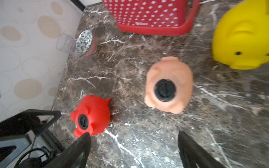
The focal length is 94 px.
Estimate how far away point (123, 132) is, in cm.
31.8
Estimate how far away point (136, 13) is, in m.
0.270
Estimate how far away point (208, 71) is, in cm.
24.5
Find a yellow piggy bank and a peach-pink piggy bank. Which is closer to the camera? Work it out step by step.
Yellow piggy bank: pixel (240, 40), depth: about 15.6 cm
Peach-pink piggy bank: pixel (169, 86), depth: about 19.0 cm
Depths: 15.6 < 19.0
Closer to the camera: yellow piggy bank
